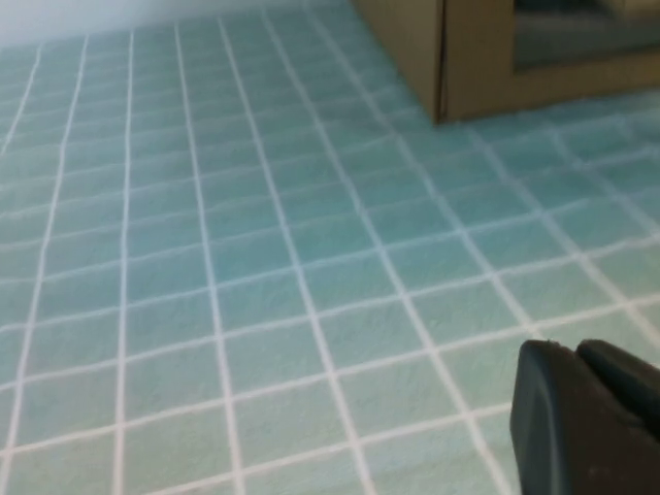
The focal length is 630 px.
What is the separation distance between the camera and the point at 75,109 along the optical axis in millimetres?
443

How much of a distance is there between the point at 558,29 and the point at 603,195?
0.108m

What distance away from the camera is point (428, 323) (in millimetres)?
253

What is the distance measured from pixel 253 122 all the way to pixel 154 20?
20.9cm

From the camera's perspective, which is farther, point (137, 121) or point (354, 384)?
point (137, 121)

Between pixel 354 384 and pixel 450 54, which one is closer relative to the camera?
pixel 354 384

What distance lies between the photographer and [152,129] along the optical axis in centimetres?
40.9

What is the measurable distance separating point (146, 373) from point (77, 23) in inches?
15.81

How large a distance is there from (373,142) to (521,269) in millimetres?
133

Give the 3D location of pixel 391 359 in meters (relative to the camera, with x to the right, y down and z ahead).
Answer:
(0.023, 0.041, 0.241)

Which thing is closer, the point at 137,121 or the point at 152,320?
the point at 152,320

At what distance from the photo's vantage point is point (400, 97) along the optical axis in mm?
408

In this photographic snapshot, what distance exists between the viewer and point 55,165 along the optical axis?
383 millimetres

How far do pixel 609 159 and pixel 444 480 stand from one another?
20.6 centimetres

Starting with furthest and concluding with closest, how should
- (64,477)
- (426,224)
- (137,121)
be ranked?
(137,121)
(426,224)
(64,477)

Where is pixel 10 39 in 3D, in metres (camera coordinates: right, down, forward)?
(-0.272, -0.181, 0.534)

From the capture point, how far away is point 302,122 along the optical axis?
0.396m

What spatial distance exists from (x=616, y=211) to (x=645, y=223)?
0.55 inches

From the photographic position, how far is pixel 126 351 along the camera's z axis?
0.847 ft

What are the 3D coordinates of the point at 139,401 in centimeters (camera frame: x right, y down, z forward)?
(-7.3, 5.6, 23.7)

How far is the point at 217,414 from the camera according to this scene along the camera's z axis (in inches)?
9.03

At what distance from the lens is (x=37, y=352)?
0.263m

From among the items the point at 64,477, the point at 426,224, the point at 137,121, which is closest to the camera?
the point at 64,477
